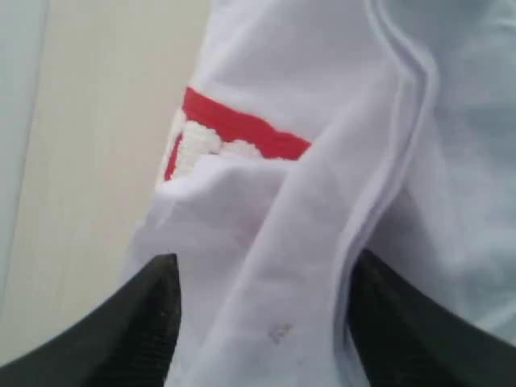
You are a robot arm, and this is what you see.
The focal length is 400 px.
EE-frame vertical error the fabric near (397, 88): 5.3 cm up
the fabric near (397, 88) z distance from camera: 13.2 cm
